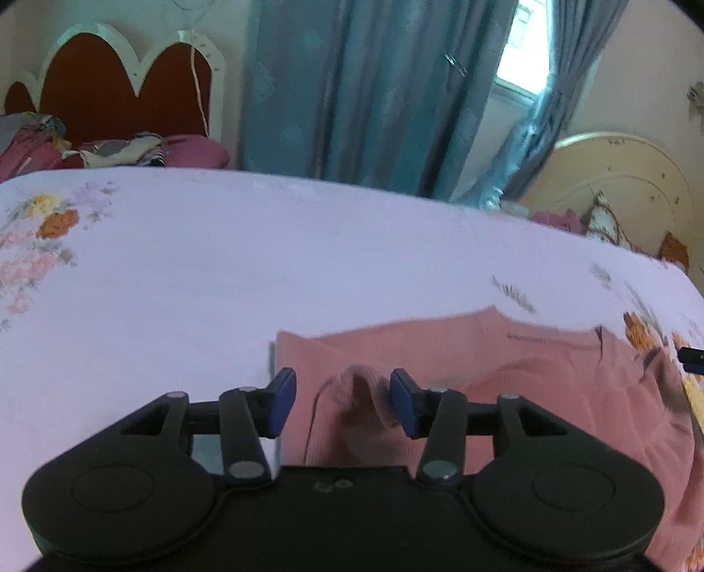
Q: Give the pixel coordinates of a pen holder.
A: Not found.
Q: For this image, is the point at (379, 256) less than 19 cm away from the camera? Return a boolean.
A: False
Q: Point to a teal curtain.
A: (374, 87)
